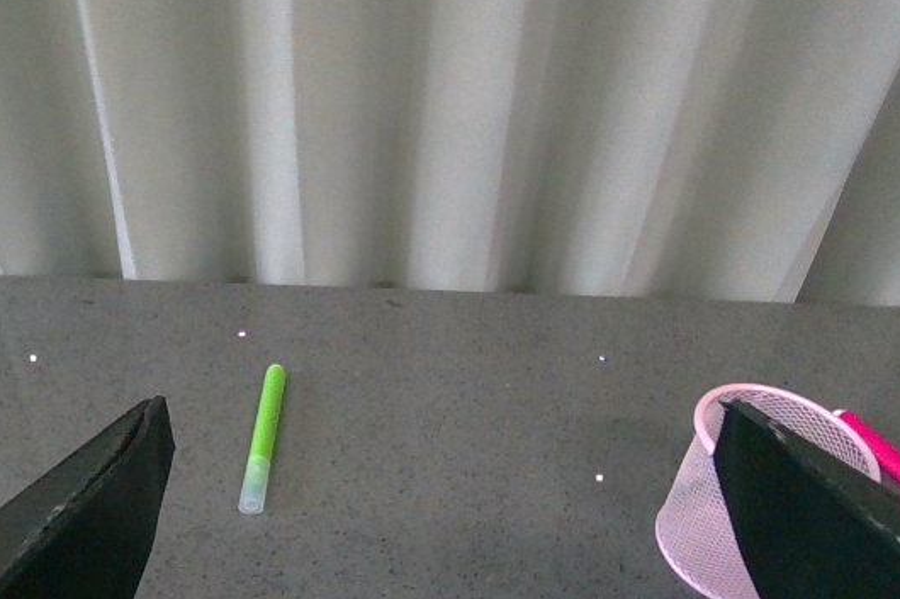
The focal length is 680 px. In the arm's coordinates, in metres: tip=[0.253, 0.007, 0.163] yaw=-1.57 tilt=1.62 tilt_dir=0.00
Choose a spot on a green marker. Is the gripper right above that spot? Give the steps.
Green marker: pixel (264, 438)
Going straight down, the gripper lands: below the picture
Error right in the picture: about -0.077 m
Error up in the picture: about 0.290 m
Picture right, in the arm's axes = (cos(yaw), sin(yaw)) = (cos(-1.57), sin(-1.57)) = (0.001, -1.000)
Picture up, in the arm's axes = (-sin(yaw), cos(yaw)) = (1.000, 0.001)
Move = error right * picture right + error up * picture up = -0.077 * (0.001, -1.000) + 0.290 * (1.000, 0.001) = (0.290, 0.077) m
New position = tip + move = (0.253, 0.007) + (0.290, 0.077) = (0.543, 0.084) m
Distance to move = sqrt(0.290^2 + 0.077^2) = 0.300 m
Lined up (within 0.02 m)? 0.300 >= 0.02, so no
